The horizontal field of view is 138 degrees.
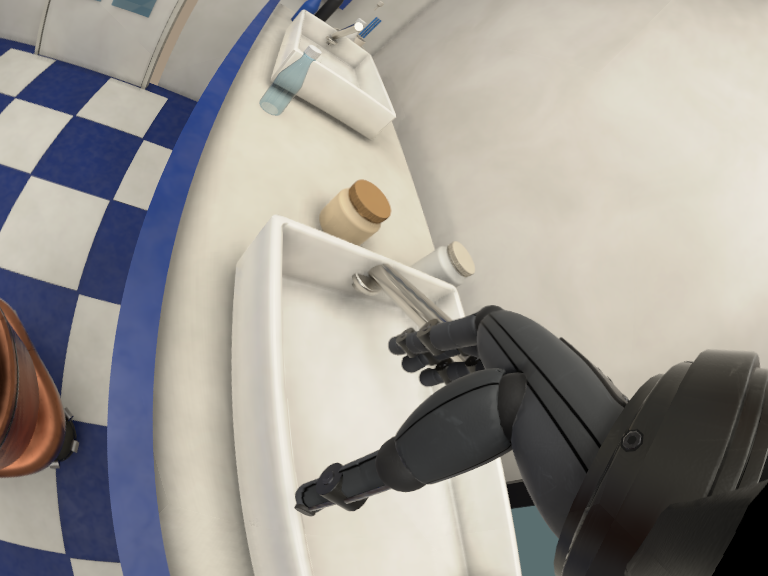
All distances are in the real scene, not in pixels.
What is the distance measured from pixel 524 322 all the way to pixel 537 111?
91.4 cm

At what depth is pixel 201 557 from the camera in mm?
178

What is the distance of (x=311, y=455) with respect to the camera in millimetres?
292

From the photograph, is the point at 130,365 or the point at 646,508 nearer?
the point at 646,508

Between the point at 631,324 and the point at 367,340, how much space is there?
51.4 cm

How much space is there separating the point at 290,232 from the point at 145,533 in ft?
1.011

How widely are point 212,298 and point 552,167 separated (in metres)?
0.783

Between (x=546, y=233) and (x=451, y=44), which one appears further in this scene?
(x=451, y=44)

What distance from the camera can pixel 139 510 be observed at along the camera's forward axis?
0.150 meters

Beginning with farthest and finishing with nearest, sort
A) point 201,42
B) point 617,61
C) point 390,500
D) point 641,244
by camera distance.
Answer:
1. point 201,42
2. point 617,61
3. point 641,244
4. point 390,500

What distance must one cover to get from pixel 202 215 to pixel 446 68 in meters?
1.177

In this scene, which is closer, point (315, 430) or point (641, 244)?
point (315, 430)

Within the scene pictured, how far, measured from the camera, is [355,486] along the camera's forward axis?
3.55 inches

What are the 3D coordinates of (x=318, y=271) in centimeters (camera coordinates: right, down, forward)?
(-7.9, -2.0, 38.0)

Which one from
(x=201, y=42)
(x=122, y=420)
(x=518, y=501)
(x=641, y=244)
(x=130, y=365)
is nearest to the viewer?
(x=122, y=420)

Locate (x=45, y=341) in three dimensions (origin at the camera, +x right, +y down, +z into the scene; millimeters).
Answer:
(-1119, 177, 614)

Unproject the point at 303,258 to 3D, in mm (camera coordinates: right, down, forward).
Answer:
(-91, -33, 351)

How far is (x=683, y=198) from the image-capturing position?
43.6 centimetres

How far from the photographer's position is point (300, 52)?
54.1 centimetres

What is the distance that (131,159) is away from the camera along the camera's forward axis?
110.7 centimetres

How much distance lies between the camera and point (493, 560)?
1.036 ft

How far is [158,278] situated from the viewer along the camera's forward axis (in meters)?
0.253

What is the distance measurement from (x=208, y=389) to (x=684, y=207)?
852mm
